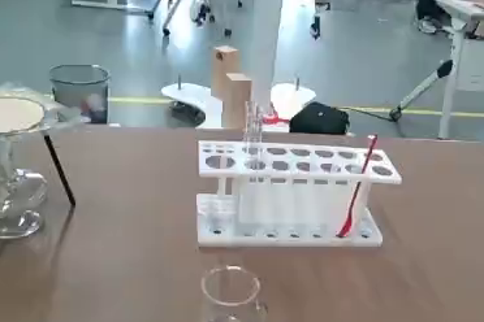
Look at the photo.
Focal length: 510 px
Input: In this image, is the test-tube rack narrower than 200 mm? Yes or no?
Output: yes
